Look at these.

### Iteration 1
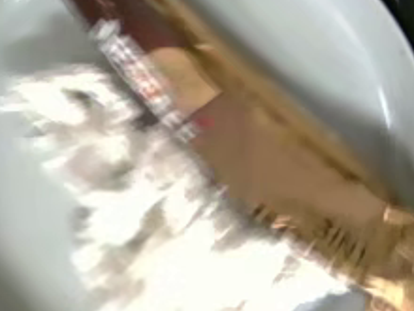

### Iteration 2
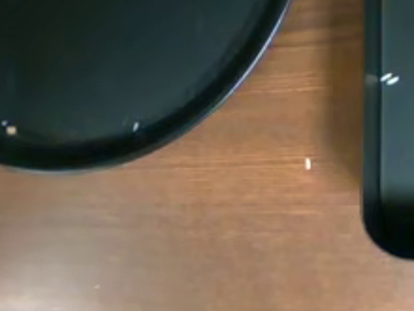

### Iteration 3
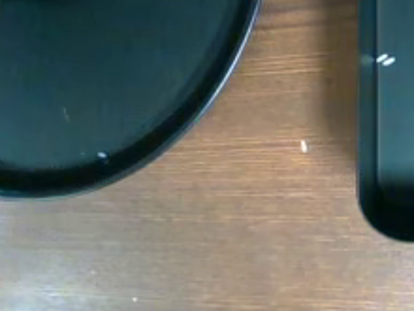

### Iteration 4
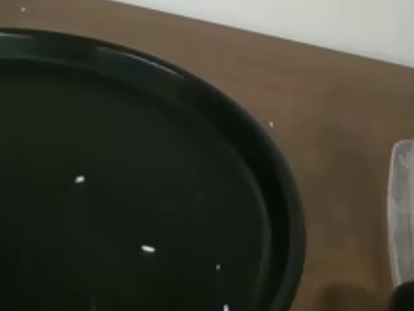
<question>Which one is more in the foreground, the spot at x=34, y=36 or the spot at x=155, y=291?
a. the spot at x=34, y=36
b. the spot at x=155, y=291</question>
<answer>b.</answer>
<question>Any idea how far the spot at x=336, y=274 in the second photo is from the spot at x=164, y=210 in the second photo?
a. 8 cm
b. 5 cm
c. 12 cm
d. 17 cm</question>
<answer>c.</answer>
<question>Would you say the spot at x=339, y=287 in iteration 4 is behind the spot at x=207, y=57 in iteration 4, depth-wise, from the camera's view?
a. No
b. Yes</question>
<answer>a.</answer>
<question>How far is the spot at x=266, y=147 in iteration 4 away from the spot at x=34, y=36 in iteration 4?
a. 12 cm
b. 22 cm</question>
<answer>b.</answer>
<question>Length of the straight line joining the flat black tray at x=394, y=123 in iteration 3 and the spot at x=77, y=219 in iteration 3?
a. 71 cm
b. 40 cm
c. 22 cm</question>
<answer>c.</answer>
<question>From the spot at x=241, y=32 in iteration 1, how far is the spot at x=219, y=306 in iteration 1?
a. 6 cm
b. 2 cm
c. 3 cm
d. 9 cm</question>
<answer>d.</answer>
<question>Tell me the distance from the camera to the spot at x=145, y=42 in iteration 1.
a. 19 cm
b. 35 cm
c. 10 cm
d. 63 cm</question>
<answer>a.</answer>
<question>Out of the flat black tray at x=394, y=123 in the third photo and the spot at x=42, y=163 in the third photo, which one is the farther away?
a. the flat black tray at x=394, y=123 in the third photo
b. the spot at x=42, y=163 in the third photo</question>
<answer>b.</answer>
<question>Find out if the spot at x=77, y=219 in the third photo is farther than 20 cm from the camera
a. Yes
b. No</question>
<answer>a.</answer>
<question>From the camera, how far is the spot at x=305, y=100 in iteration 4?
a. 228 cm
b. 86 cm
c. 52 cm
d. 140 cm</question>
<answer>c.</answer>
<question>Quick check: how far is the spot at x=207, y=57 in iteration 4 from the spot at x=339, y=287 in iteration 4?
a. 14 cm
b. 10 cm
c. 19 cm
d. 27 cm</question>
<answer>d.</answer>
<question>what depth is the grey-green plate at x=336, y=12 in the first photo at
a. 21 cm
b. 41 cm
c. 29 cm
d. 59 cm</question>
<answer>a.</answer>
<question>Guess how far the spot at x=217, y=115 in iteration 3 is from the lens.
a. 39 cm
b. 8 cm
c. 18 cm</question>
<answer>a.</answer>
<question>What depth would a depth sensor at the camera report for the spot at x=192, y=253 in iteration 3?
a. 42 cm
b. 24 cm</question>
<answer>a.</answer>
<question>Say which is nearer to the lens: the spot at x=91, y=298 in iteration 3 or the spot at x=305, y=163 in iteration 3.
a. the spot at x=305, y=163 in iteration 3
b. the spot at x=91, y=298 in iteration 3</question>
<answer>a.</answer>
